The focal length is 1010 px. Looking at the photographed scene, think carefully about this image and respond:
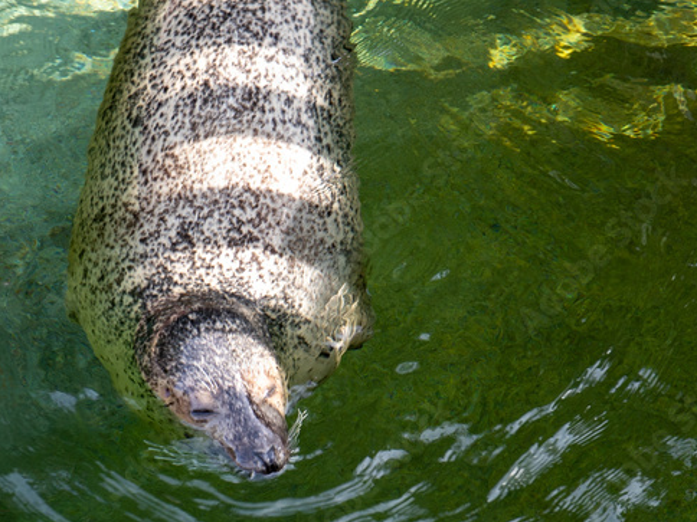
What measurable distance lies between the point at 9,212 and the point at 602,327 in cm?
274

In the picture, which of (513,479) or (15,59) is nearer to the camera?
(513,479)

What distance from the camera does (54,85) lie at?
516cm

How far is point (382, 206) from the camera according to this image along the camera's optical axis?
15.7 ft

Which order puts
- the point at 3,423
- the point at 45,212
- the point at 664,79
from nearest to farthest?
1. the point at 3,423
2. the point at 45,212
3. the point at 664,79

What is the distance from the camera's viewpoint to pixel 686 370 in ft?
14.4

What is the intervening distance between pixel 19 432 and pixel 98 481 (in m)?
0.39

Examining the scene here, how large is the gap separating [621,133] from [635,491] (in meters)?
1.99

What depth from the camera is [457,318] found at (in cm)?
447

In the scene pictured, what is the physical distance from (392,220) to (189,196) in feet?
3.61

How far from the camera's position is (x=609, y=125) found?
5.30 m

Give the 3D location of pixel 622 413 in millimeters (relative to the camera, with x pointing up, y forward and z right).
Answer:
(-614, 4220, 1099)

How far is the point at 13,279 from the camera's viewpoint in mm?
4391

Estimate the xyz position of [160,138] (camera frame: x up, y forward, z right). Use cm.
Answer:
(52, 421, -80)

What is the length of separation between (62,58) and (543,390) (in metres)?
3.01

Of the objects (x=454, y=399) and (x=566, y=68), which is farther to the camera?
(x=566, y=68)

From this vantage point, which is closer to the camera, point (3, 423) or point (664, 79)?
point (3, 423)

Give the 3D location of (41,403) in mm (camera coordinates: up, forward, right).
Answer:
(-578, 4018, -1245)

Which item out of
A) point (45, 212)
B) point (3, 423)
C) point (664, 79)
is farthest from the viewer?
point (664, 79)

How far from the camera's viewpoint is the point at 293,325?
3977 millimetres

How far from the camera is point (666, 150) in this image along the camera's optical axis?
5181 millimetres

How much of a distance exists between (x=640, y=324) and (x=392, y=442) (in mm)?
1250

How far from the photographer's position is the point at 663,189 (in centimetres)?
500
